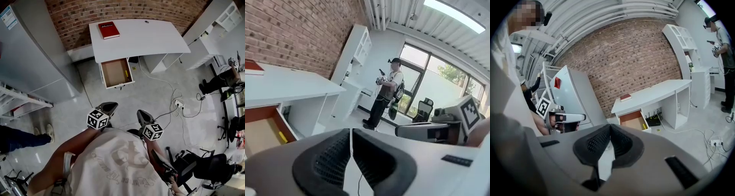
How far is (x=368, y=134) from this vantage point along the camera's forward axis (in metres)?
0.105

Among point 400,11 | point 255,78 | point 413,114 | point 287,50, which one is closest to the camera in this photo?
point 255,78

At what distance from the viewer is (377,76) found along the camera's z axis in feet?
9.860

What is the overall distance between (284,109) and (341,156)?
1.378 m

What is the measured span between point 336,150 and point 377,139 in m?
0.038

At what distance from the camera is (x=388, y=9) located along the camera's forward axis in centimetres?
202.6

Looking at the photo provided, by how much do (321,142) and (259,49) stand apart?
42.10 inches

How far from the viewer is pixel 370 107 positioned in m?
3.175

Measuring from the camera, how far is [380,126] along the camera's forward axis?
269.8cm

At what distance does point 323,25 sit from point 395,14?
2.264 metres

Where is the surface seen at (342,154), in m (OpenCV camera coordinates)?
(-0.022, 0.056, 0.092)

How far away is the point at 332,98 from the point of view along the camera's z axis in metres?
1.299

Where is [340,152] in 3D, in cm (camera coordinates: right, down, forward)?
(-2.3, 5.2, 8.8)

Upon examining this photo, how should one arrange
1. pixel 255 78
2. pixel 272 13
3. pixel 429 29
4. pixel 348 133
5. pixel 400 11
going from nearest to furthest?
pixel 348 133 → pixel 255 78 → pixel 272 13 → pixel 400 11 → pixel 429 29

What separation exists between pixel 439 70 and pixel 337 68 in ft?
10.524

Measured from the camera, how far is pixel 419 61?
120.89 inches

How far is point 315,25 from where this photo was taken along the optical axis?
0.934m

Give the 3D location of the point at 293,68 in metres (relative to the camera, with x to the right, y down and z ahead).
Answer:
(-0.900, -0.342, 0.974)

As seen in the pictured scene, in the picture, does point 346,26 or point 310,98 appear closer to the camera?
point 310,98

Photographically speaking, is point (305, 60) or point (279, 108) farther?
point (305, 60)

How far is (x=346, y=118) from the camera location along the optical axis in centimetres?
216.9

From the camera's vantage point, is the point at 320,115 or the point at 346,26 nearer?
the point at 320,115

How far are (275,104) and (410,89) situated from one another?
3.468 m
